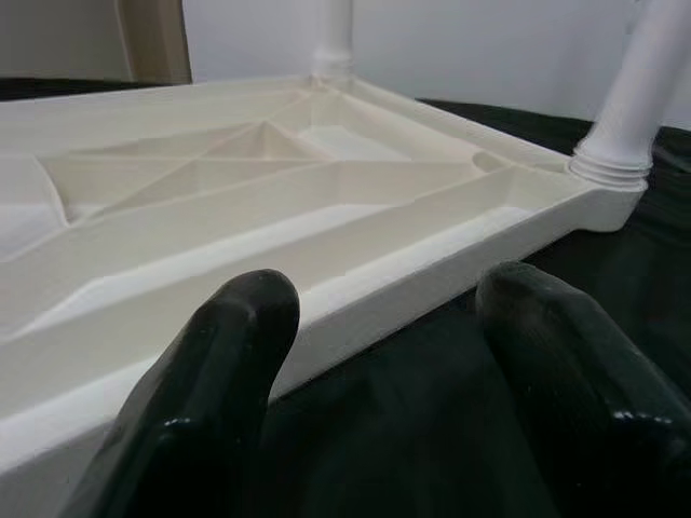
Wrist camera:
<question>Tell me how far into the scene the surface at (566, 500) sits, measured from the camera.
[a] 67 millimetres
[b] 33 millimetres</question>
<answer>a</answer>
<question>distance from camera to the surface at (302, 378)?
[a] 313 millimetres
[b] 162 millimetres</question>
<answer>b</answer>
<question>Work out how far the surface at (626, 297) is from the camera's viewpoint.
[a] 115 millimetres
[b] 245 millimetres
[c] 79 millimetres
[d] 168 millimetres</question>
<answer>b</answer>
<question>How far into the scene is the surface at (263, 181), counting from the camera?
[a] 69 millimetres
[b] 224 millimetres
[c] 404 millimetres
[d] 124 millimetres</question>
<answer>b</answer>
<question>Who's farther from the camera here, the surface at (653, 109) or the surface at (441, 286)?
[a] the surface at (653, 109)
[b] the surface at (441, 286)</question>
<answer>a</answer>
